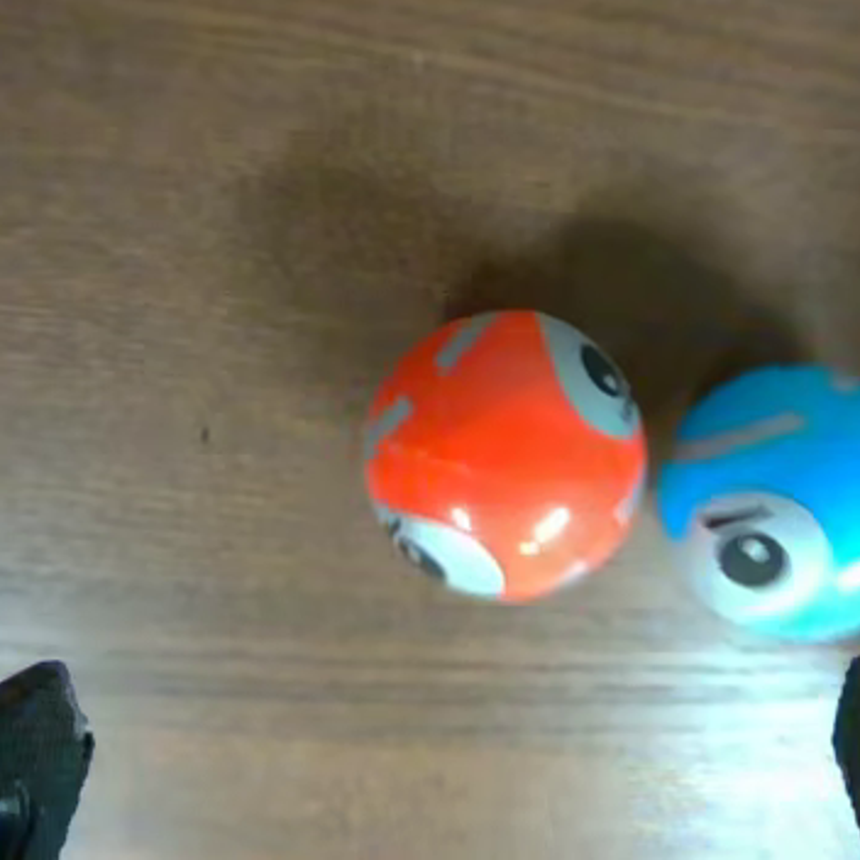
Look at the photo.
To keep a tool well away from the blue ball at (807, 499), on which side of the orange ball at (504, 458) should it wait, left or right in the image?
Left
Suppose the blue ball at (807, 499) stays put and the orange ball at (504, 458) is blown toward it. Would the orange ball at (504, 458) drift to the right in the photo?
Yes
